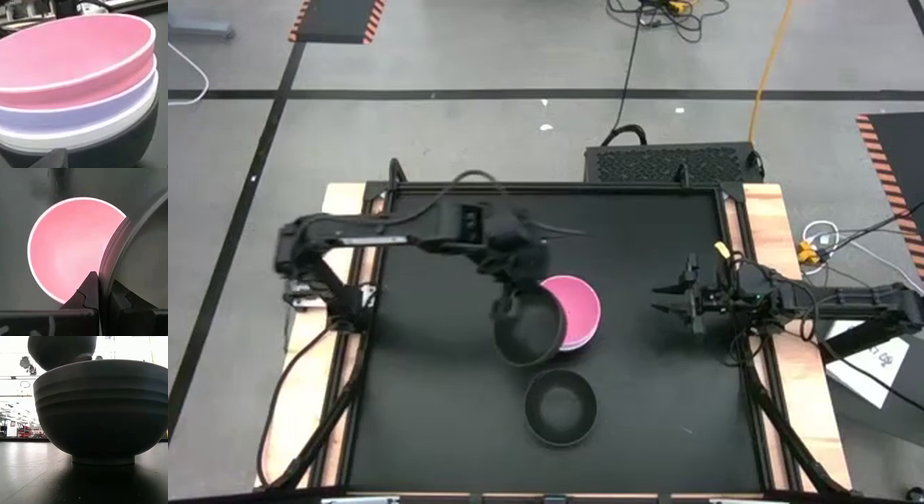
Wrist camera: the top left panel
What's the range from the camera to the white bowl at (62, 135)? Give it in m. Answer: 0.235m
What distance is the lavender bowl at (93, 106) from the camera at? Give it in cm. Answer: 22.6cm
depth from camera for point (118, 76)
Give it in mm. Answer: 224mm
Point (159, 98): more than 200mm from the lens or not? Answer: yep
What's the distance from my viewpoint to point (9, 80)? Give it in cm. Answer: 32.3cm
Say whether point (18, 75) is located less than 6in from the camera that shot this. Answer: nope
